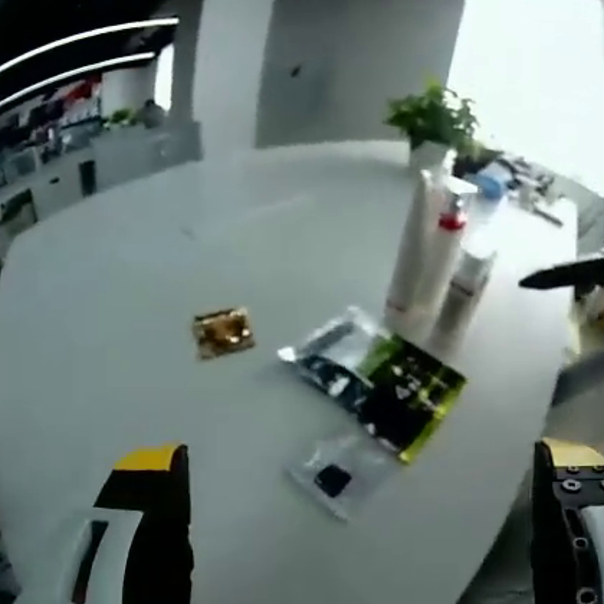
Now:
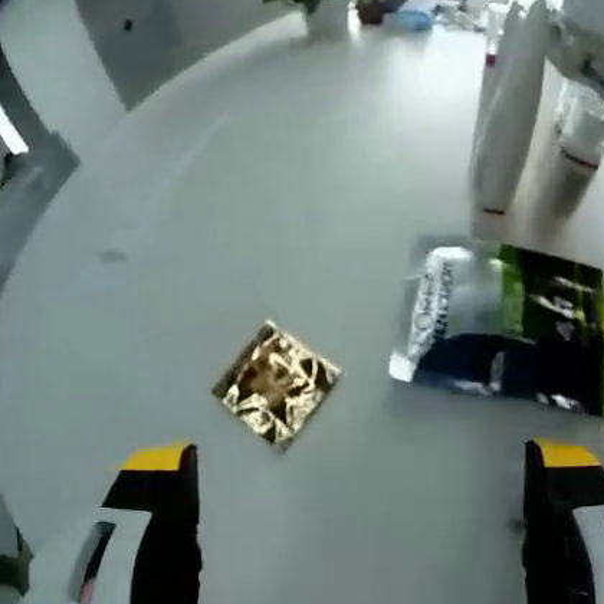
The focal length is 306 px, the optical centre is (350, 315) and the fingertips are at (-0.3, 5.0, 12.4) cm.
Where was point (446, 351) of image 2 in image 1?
[315, 361]
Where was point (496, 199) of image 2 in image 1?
[398, 299]
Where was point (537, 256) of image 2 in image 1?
[411, 347]
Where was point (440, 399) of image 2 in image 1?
[298, 381]
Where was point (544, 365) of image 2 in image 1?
[371, 403]
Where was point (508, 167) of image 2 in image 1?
[407, 281]
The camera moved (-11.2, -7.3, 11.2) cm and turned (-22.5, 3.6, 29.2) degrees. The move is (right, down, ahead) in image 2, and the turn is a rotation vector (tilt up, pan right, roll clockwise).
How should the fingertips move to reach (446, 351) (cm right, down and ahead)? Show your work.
In image 1: (315, 361)
Lens distortion: small
With the camera's turn undone = (315, 361) rotated by (22.5, -3.6, -29.2) degrees = (292, 261)
Disparity in x = 292 - 446 = -154 px
Pixels from centre = 292 - 350 = -58 px
Depth = (focal length * move right - pixels from centre * move ahead) / disparity = (306 * (-11.2) - (-58) * 11.2) / (-154) = (-3427.2 - (-649.6)) / (-154) = -2777.6 / (-154) = 18.0 cm
Right of the camera ~ 5.9 cm
Down from the camera ~ 2.2 cm
Offset = (right, down, depth) - fingertips = (5.9, 2.2, 18.0) - (-0.3, 5.0, 12.4) = (6.2, -2.8, 5.6) cm
Is that point where the fingertips would close? no
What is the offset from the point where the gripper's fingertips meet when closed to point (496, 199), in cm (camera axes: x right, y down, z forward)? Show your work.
In image 1: (398, 299)
Lens distortion: too large to triangulate
Depth by eye ~ 17.3 cm
Right of the camera ~ 9.6 cm
Down from the camera ~ -7.6 cm
Offset = (right, down, depth) - fingertips = (9.6, -7.6, 17.3) - (-0.3, 5.0, 12.4) = (9.9, -12.6, 4.9) cm
Is that point where the fingertips would close? no
